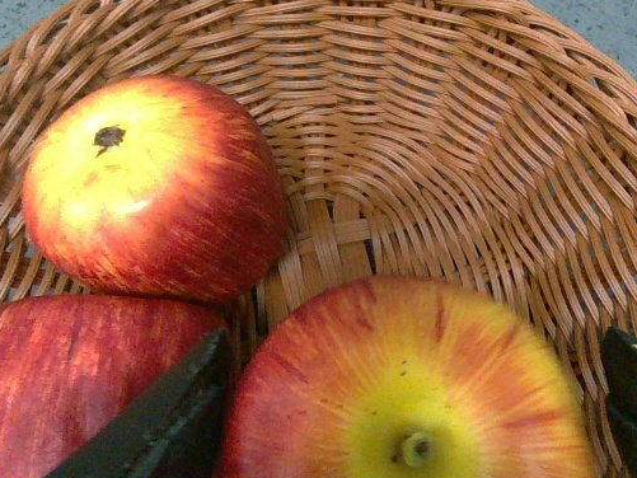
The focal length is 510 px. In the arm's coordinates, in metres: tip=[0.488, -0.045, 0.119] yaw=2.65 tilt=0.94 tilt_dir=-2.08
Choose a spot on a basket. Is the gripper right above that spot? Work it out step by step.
Basket: at (457, 140)
Where the gripper would land: (406, 336)
Gap right in the picture ≈ 0.032 m
Gap up in the picture ≈ 0.093 m
Picture right, in the arm's axes = (cos(yaw), sin(yaw)) = (cos(2.65), sin(2.65)) = (-0.882, 0.472)
Picture up, in the arm's axes = (-sin(yaw), cos(yaw)) = (-0.472, -0.882)
Move = gap right × picture right + gap up × picture up = 0.032 × (-0.882, 0.472) + 0.093 × (-0.472, -0.882) = (-0.072, -0.067) m
Goal = tip + move = (0.488, -0.045) + (-0.072, -0.067) = (0.416, -0.112) m
Length of the move = √((-0.072)² + (-0.067)²) = 0.098 m
Lined up (within 0.02 m)? 0.098 ≥ 0.02, so no
